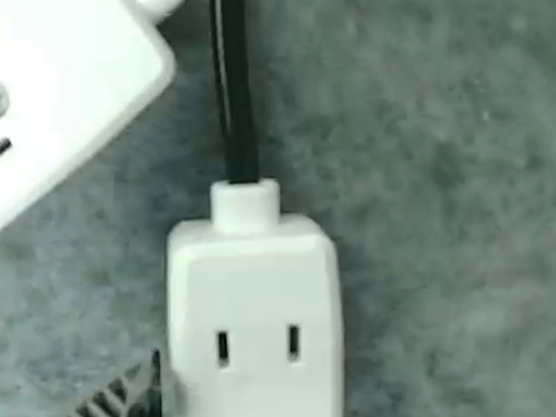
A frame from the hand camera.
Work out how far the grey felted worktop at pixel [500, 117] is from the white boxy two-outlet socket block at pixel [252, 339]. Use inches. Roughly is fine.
approx. 2 in
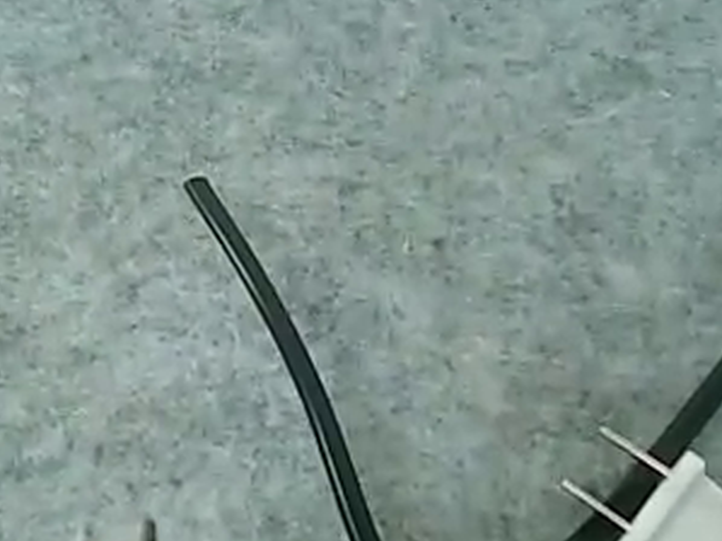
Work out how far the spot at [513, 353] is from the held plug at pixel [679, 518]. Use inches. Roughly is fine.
approx. 2 in
